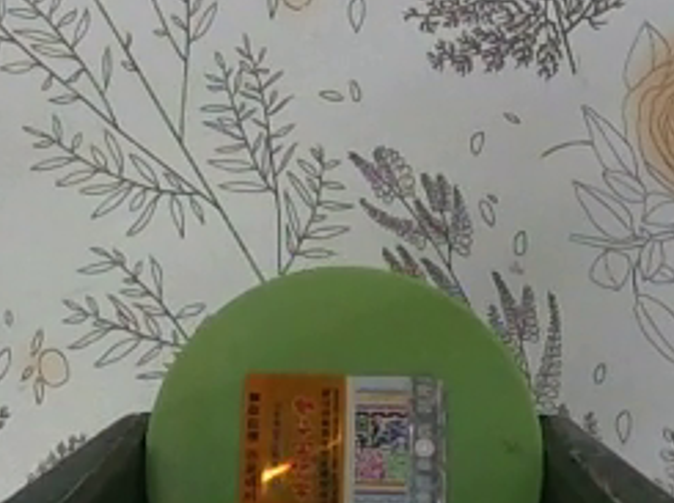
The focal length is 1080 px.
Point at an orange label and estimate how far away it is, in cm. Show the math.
Pixel: (292, 413)
Edge pixels: (243, 448), (345, 448)
Apparent size = 345 - 243 = 102 px
Actual size ≈ 1.3 cm
Distance = focal length * actual size / apparent size = 1080 * 1.3 / 102 = 13.8 cm
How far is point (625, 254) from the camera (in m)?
0.247
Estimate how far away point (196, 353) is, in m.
0.137
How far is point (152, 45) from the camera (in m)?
0.240
